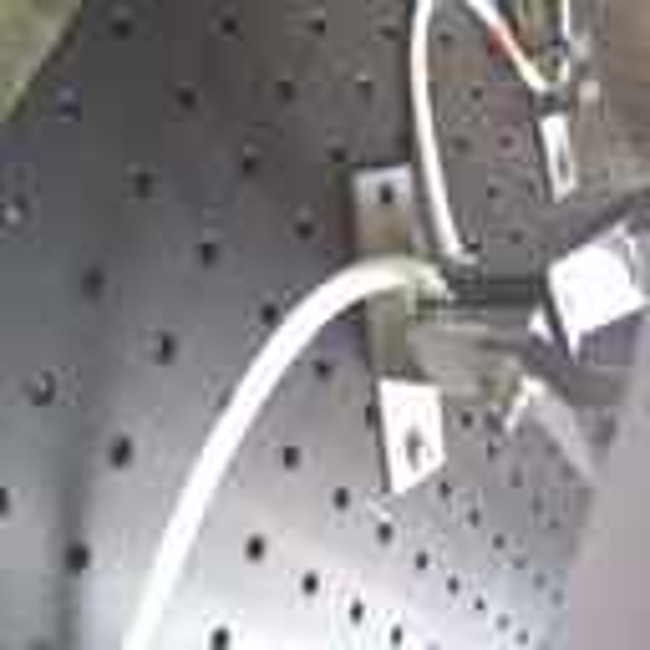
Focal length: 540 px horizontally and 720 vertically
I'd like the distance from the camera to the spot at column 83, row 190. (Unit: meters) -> It's 0.127 meters away.
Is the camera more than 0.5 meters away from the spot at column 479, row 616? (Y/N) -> N
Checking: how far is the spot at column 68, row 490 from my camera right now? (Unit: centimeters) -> The camera is 12.4 centimeters from the spot at column 68, row 490.
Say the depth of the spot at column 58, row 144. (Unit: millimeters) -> It's 122 millimeters away.
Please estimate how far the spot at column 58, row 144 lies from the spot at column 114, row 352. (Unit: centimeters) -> About 4.2 centimeters, straight-line.
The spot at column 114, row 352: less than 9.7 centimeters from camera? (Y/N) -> N
